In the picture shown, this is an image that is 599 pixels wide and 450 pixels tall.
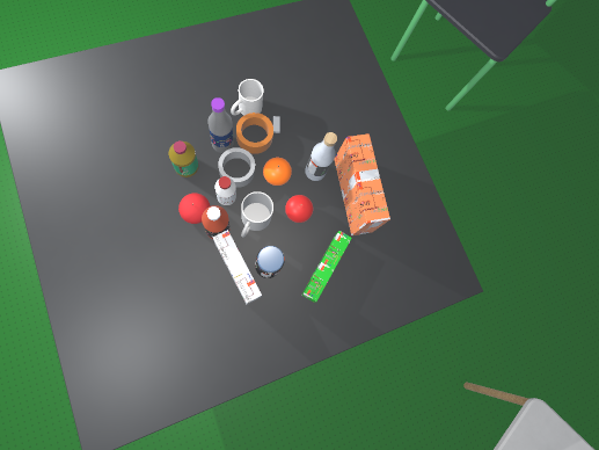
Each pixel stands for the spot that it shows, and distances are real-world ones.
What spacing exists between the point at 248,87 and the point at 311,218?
16.13 inches

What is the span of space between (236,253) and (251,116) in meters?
0.40

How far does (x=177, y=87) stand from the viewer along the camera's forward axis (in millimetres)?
1238

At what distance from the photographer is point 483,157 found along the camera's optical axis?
212.8 cm

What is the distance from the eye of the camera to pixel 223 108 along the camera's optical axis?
99.9 centimetres

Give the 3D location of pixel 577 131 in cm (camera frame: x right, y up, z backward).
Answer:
(146.1, 49.0, -223.1)

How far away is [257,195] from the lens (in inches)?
43.99

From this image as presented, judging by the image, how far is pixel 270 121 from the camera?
3.934 ft

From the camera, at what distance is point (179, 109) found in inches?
48.18

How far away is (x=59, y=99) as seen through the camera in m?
1.19

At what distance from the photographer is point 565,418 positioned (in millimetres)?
1896

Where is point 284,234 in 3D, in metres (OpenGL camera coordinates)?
(-0.041, -0.026, -1.183)

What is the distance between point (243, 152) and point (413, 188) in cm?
50.2

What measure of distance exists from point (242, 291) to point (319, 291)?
7.86 inches

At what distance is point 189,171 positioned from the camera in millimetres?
1144

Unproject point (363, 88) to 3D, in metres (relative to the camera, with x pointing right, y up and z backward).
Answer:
(0.197, 0.421, -1.313)
